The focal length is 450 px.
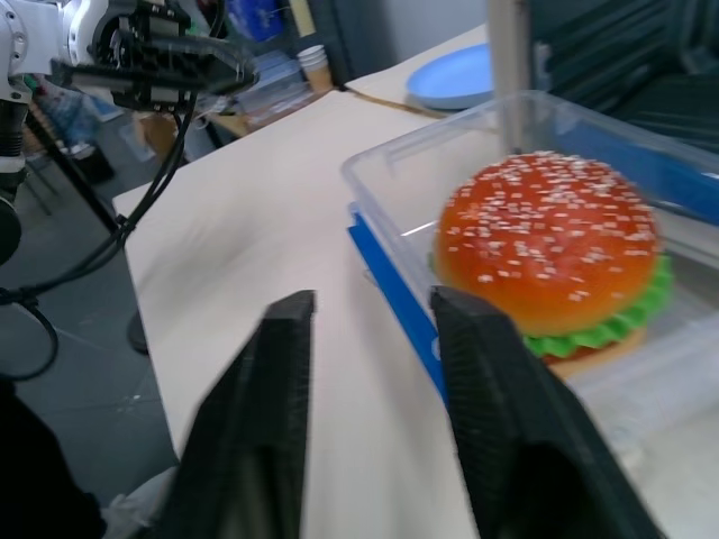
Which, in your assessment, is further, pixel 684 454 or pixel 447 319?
pixel 684 454

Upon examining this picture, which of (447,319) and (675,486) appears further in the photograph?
(675,486)

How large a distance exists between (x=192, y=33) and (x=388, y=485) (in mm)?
288

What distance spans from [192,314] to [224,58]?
20.8 cm

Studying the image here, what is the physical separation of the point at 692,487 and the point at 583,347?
0.065 meters

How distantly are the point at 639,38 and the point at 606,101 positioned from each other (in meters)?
0.050

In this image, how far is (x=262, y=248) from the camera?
0.423m

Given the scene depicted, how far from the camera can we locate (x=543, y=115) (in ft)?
0.969

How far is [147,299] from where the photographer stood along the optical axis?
416 mm

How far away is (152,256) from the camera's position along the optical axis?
0.480 m

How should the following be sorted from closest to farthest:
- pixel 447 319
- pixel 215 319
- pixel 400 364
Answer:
pixel 447 319
pixel 400 364
pixel 215 319

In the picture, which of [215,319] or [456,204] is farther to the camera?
[215,319]

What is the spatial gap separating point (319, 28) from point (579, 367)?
105.5 cm

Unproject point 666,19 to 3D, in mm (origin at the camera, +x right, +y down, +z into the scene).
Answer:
(239, -188, 336)

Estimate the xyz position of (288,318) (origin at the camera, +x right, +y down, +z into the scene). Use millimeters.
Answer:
(-11, 9, 79)

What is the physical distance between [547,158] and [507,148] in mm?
104

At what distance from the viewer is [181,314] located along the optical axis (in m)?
0.383

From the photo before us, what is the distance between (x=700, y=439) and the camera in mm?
187

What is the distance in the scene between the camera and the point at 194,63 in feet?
0.872

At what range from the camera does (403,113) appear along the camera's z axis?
0.572 meters

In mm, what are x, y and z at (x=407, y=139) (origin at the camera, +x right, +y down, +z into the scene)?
(36, -83, 291)

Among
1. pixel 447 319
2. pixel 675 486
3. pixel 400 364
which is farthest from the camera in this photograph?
pixel 400 364

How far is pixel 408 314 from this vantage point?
21.5cm
